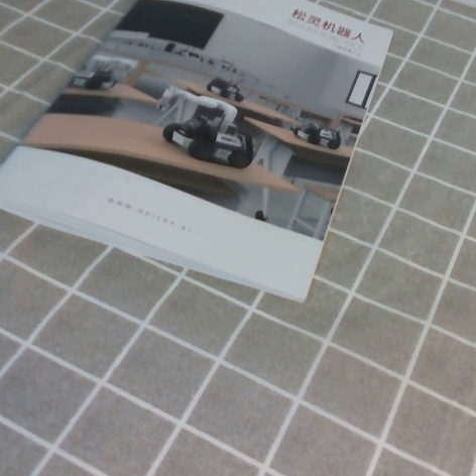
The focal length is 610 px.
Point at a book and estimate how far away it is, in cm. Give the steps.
Location: (193, 149)
Edges: (72, 78), (346, 169)
Span in pixels = √((346 − 72)² + (169 − 78)²) = 289 px
Actual span ≈ 20.9 cm
Depth = focal length × actual span ÷ span in pixels = 610 × 20.9 ÷ 289 = 44.1 cm
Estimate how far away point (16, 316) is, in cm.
34.1
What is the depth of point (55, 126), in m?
0.414
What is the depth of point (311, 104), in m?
0.459
